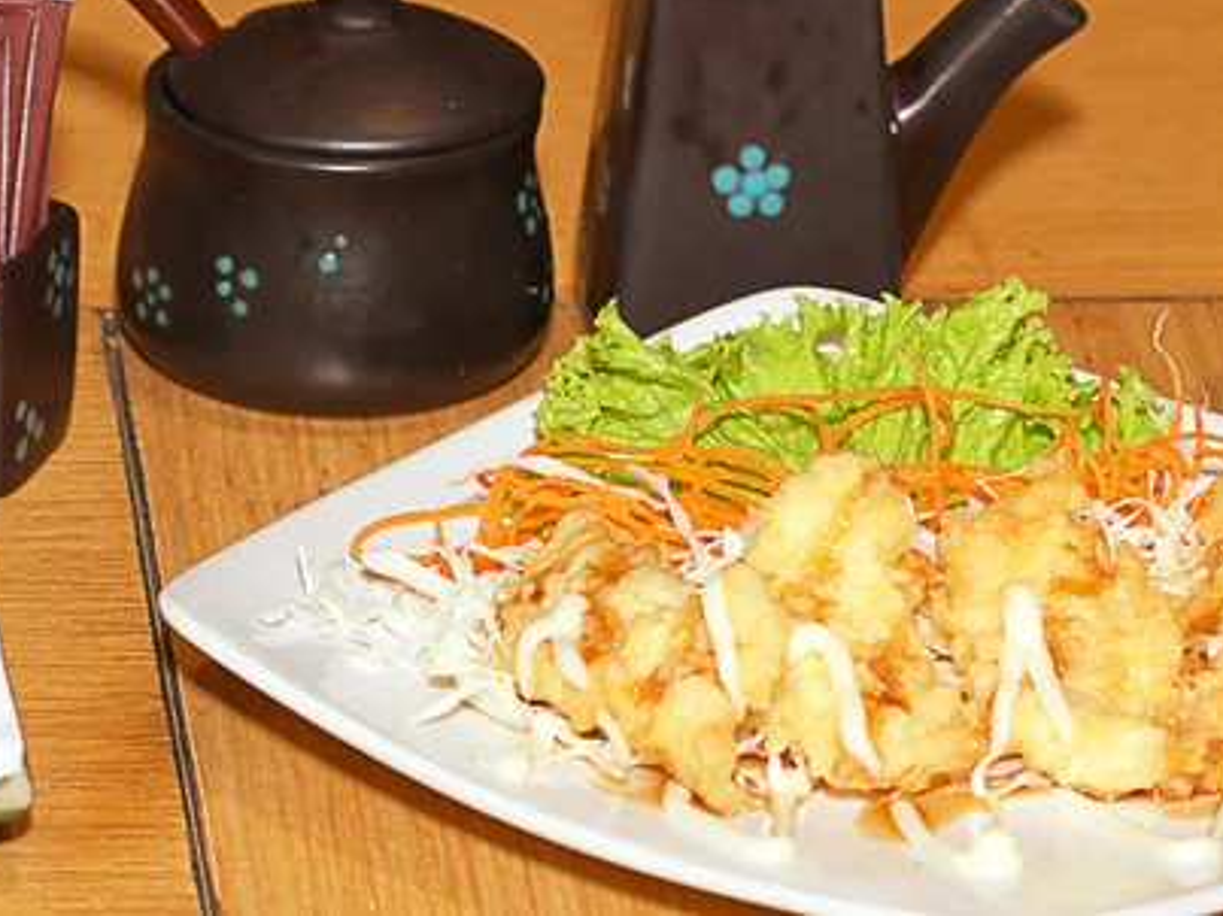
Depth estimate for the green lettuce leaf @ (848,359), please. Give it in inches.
34.2 in.

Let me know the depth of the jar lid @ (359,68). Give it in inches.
34.6 in.

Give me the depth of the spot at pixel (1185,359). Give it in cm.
94.9 cm.

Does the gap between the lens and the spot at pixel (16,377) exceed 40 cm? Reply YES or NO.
YES.

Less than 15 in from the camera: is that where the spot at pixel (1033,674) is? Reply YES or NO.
NO.

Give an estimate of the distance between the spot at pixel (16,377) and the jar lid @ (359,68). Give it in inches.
3.5 in.

